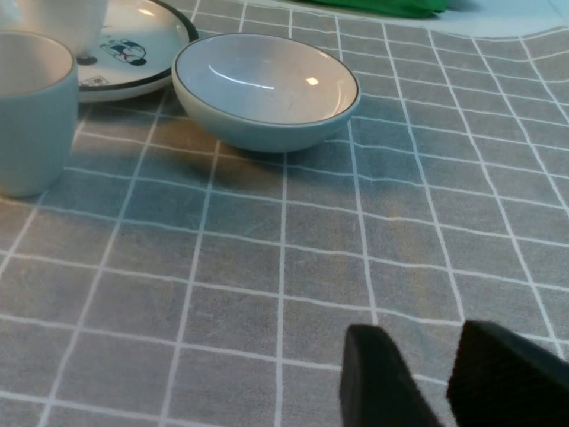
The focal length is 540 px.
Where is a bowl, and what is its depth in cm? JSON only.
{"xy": [267, 92], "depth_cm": 41.2}
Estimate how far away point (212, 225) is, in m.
0.312
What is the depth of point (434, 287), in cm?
29.5
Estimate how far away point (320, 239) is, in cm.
31.3
